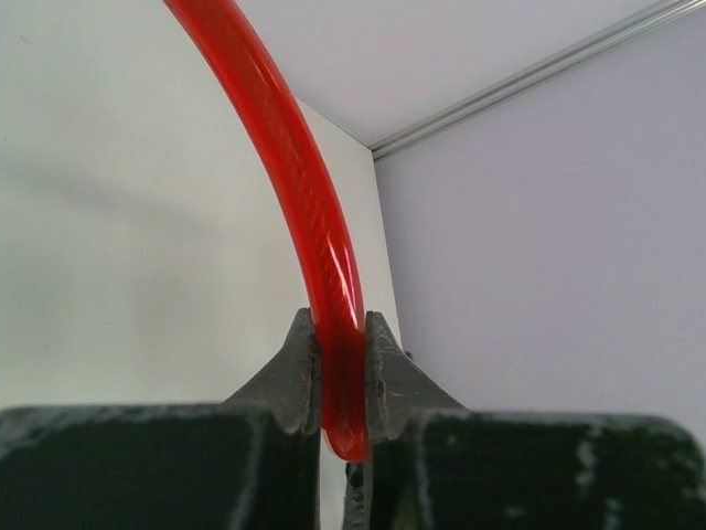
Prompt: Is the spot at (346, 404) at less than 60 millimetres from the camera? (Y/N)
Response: N

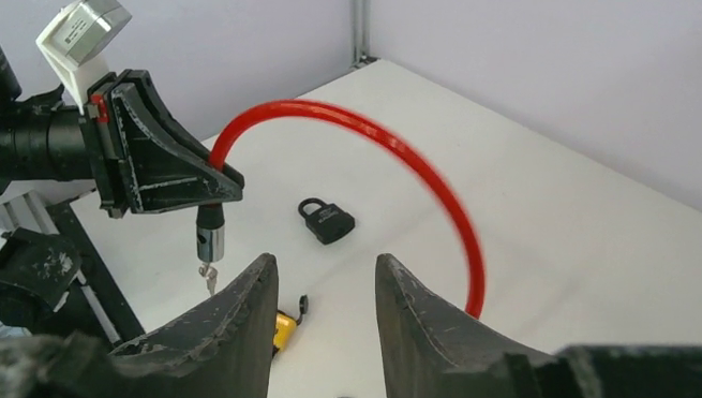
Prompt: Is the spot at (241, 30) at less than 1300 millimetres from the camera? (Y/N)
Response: Y

